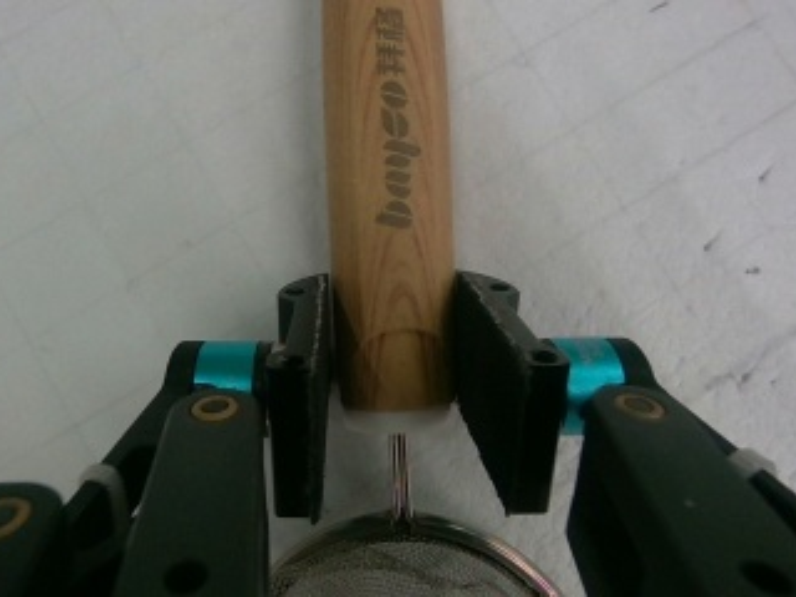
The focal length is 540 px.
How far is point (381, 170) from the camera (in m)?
0.08
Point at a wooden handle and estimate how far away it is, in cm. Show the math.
Position in the image: (384, 41)
Edge pixels: (328, 207), (447, 203)
Size in pixels = √((447 − 328)² + (207 − 203)²) = 119 px
Physical size ≈ 1.9 cm
Depth = focal length × physical size ÷ size in pixels = 540 × 1.9 ÷ 119 = 8.6 cm
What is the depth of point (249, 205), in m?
0.11
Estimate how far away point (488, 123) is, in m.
0.11
